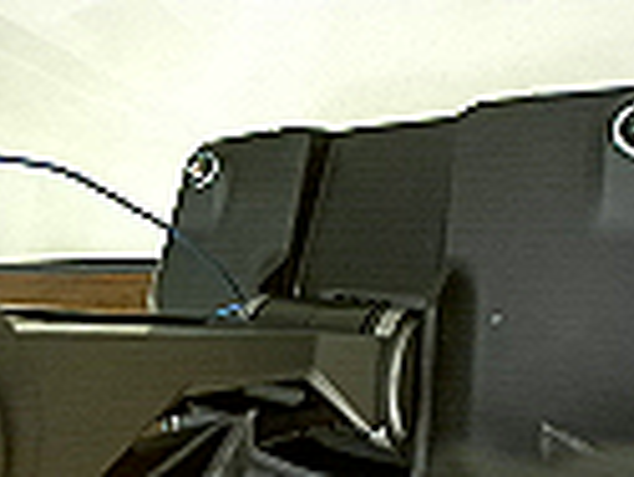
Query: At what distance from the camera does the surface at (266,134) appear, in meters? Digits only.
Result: 0.648
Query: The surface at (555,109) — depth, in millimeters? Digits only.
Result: 451
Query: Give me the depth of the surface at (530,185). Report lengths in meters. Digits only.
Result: 0.443
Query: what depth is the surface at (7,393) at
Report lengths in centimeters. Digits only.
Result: 14.7
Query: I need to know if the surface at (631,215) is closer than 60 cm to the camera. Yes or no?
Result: yes
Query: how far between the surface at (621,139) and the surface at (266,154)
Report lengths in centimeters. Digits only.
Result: 41.5
